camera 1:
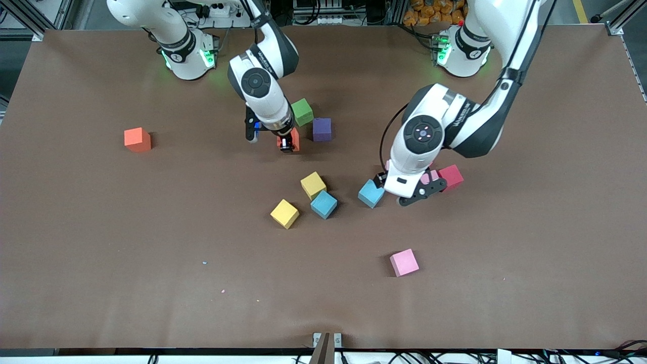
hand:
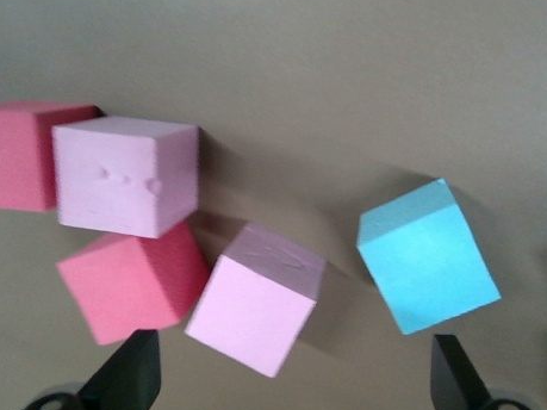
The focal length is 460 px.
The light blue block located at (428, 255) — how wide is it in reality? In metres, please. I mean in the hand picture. Approx. 0.059 m
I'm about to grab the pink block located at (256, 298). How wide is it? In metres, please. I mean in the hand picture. Approx. 0.061 m
